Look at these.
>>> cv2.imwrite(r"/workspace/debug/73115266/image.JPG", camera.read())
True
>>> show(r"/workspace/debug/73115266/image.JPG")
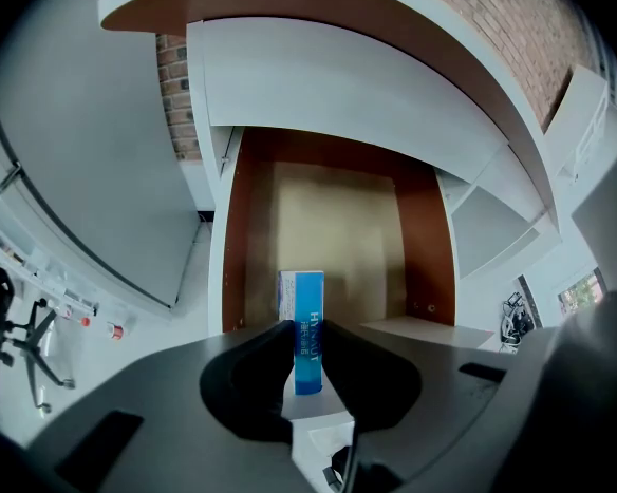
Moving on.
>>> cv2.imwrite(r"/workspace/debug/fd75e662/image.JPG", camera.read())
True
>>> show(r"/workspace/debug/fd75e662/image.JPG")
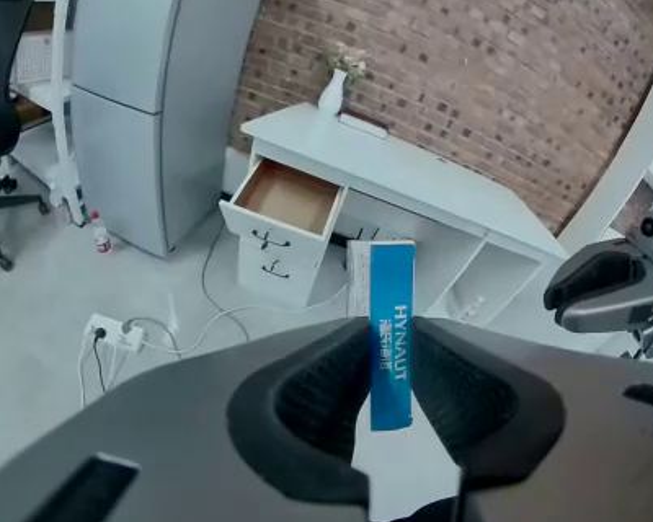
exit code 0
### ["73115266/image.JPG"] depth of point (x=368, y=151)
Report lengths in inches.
10

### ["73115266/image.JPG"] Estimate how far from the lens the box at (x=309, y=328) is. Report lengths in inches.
4

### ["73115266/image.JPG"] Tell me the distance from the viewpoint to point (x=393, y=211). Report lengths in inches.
12

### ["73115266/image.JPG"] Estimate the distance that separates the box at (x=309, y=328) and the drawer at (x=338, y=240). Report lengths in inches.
7

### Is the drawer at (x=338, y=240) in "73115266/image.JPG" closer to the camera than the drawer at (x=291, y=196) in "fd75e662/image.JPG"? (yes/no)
Yes.

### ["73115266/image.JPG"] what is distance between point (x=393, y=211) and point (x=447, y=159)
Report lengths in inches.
7

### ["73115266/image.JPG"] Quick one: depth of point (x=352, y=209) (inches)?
11

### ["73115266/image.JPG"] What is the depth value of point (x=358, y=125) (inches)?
4

